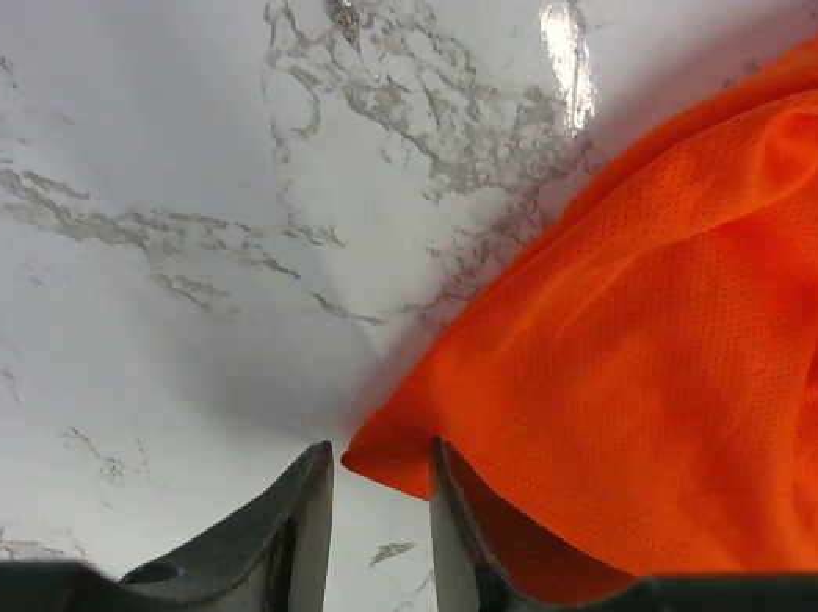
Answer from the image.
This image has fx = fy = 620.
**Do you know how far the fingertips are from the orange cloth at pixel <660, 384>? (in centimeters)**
7.0

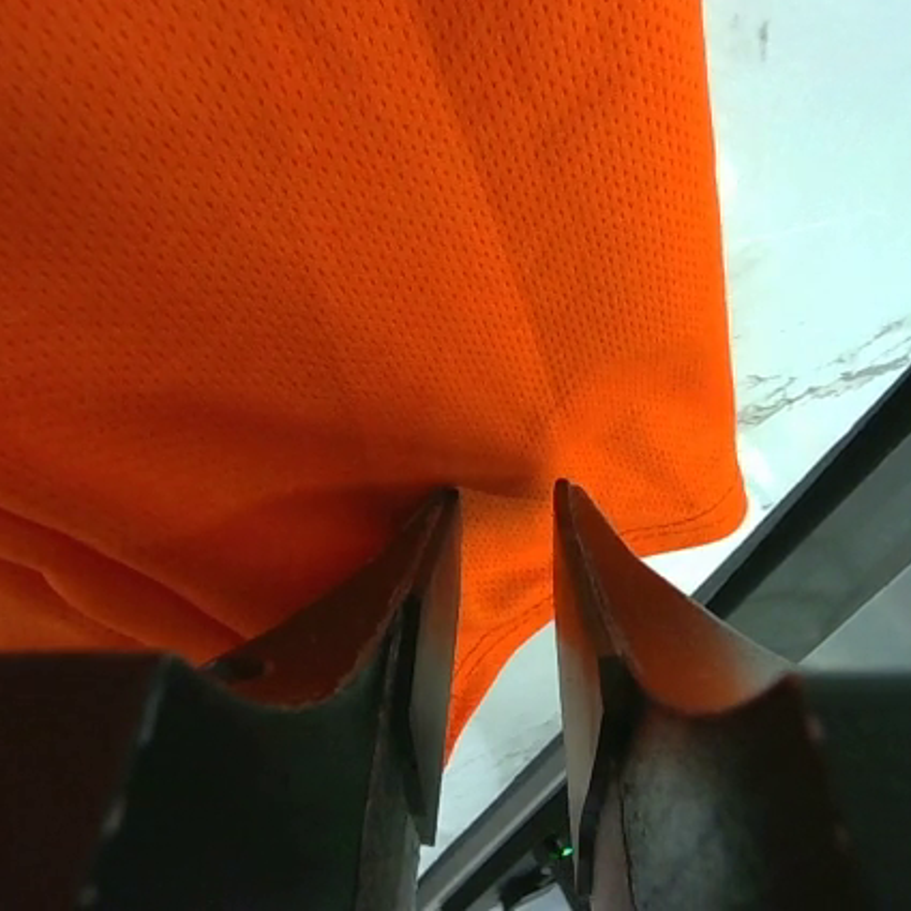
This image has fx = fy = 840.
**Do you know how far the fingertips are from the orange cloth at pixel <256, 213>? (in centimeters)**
7.2

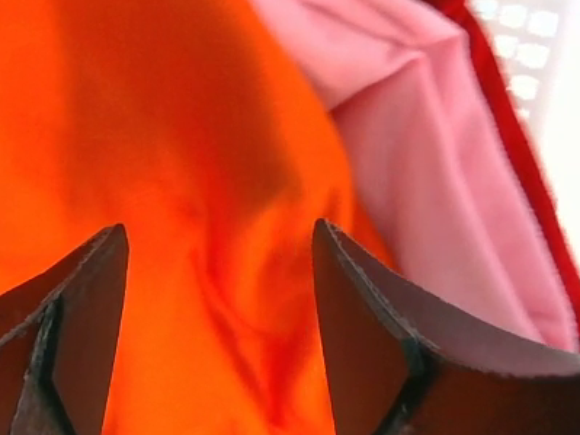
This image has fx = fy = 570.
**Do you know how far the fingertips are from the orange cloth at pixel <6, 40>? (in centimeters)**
7.7

